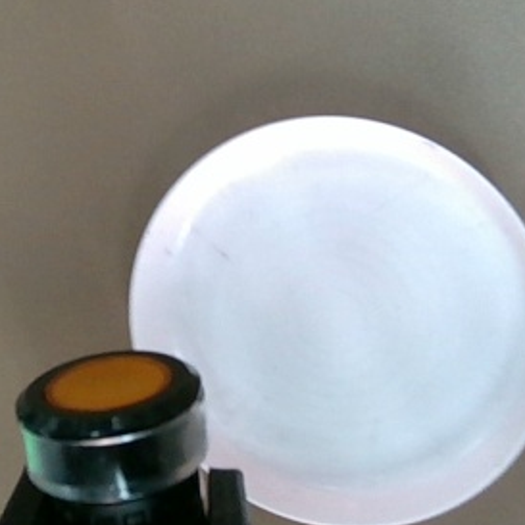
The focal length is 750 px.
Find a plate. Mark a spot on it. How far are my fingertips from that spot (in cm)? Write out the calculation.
Where the fingertips would meet: pixel (138, 512), depth ≈ 16.4 cm
Plate: pixel (350, 287), depth ≈ 33.1 cm
Forward = object depth - fingertip depth = 33.1 - 16.4 = 16.7 cm
Right of the fingertips ≈ 8.3 cm
Down from the fingertips ≈ -3.9 cm
Distance = sqrt(forward^2 + right^2 + down^2) = sqrt(16.7^2 + 8.3^2 + (-3.9)^2) = 19.1 cm
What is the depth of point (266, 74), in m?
0.334
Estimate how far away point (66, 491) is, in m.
0.130
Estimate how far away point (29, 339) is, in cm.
40.4
